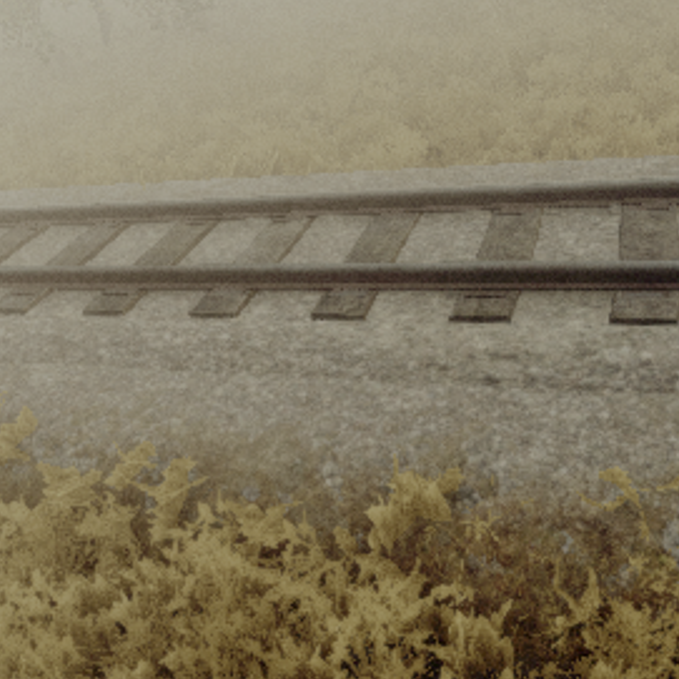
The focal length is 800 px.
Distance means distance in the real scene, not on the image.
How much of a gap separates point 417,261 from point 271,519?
2.98m

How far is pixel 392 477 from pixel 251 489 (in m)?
0.92

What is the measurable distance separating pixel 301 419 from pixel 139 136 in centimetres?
877

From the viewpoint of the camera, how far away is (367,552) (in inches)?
186

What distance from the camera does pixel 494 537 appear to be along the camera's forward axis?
14.5ft

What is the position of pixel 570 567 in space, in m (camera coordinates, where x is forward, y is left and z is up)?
(4.37, -1.25, -1.27)

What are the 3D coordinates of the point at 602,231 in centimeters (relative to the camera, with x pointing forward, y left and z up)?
(696, -213, 83)

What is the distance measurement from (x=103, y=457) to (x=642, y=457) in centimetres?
352

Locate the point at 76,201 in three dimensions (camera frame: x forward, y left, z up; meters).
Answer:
(10.44, 3.44, 1.73)

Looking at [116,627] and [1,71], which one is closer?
[116,627]

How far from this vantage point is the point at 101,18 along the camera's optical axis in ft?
70.9

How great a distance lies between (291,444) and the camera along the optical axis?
526 centimetres

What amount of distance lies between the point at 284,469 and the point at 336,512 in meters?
0.49

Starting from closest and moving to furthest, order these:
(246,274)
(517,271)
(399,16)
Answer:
(517,271) < (246,274) < (399,16)

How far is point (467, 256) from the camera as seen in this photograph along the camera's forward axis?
6.92 meters

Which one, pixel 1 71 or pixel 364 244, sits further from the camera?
pixel 1 71

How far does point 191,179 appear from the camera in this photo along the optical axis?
10999 mm

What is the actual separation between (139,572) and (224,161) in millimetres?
7367

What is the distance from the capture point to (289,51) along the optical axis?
16425 millimetres

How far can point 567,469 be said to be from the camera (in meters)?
4.69

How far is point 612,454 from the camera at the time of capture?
15.5 feet

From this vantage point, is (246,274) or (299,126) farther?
(299,126)

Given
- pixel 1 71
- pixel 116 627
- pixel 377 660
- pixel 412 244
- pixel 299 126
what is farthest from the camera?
pixel 1 71
